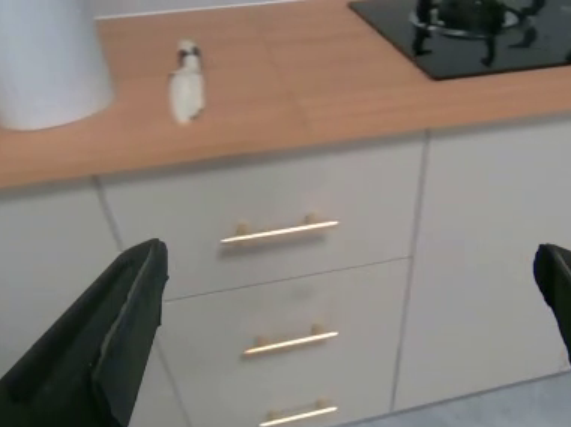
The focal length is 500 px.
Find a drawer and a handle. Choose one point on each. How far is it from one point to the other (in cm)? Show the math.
Drawer: at (236, 387), depth ≈ 86.9 cm
Handle: at (318, 336), depth ≈ 80.8 cm
Gap across the image ≈ 17.5 cm
Depth gap = 86.9 - 80.8 = 6.1 cm
Distance = sqrt(gap across the image^2 + depth gap^2) = sqrt(17.5^2 + 6.1^2) = 18.5 cm
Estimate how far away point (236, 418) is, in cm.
93.6
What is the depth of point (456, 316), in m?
0.895
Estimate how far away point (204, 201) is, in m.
0.603
